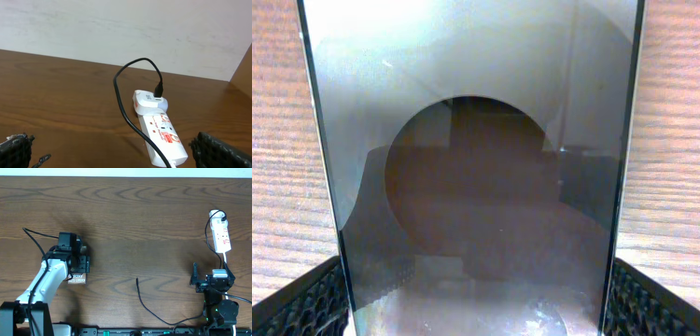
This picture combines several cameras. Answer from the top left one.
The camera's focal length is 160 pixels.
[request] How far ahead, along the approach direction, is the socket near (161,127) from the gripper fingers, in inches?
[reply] The socket near (161,127) is 7.6 in ahead.
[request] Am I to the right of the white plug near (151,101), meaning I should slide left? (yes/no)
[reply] no
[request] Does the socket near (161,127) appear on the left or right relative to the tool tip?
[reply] The socket near (161,127)? right.
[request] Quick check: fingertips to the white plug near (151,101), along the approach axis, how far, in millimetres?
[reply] Roughly 234 mm.
